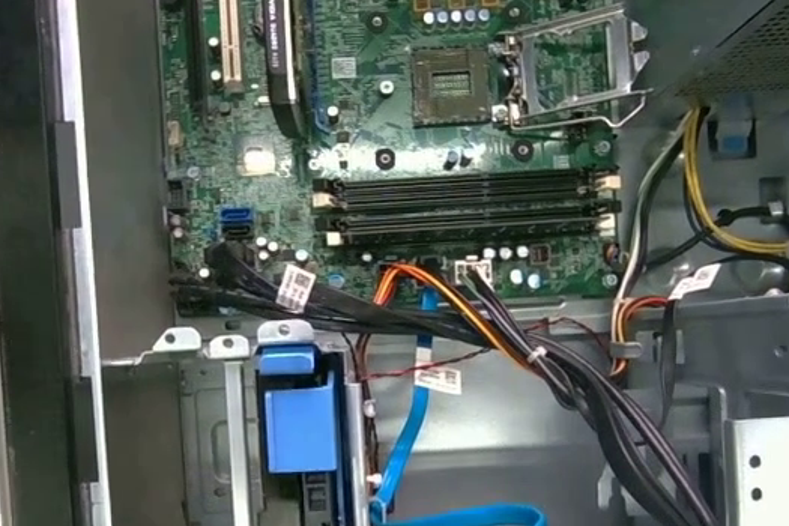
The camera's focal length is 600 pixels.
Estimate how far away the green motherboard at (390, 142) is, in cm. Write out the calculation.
True size ≈ 24.6 cm
Opposite edges: (166, 142), (613, 142)
Size in the image = 613 - 166 = 447 px
Distance from the camera = focal length · true size / size in the image = 600 · 24.6 / 447 = 33.0 cm
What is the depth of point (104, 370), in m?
0.18
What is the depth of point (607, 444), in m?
0.23
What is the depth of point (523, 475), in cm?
34.6
